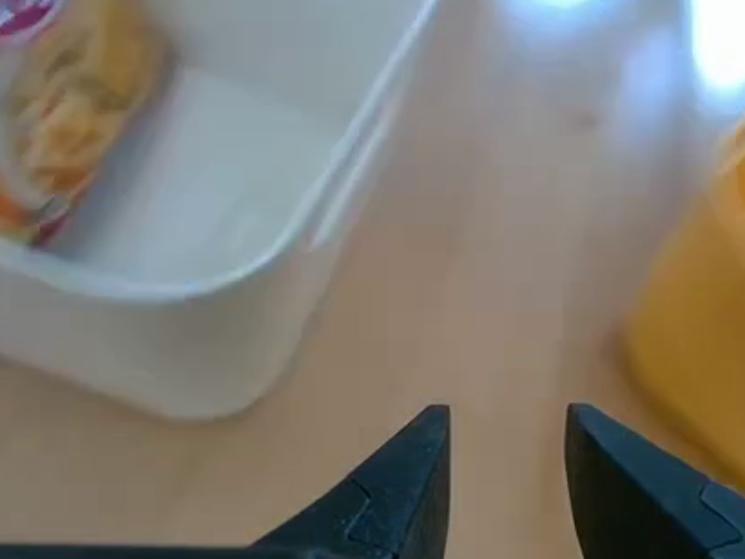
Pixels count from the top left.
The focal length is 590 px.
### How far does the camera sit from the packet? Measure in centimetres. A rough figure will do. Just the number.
14

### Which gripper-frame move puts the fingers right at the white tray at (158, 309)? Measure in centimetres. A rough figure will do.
left by 6; up by 2; back by 0

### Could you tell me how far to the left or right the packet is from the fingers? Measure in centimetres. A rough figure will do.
left by 12

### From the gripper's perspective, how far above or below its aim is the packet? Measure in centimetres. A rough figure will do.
up by 6

